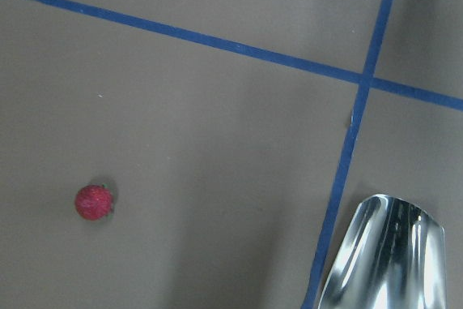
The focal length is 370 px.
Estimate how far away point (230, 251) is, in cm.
35.3
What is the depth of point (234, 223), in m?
0.36
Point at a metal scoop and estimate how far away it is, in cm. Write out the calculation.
Pixel: (387, 269)
Edges: (338, 253), (443, 253)
Apparent size = 443 - 338 = 105 px
Real size ~ 9.1 cm
Distance = focal length * real size / apparent size = 370 * 9.1 / 105 = 32.1 cm
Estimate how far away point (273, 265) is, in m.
0.35
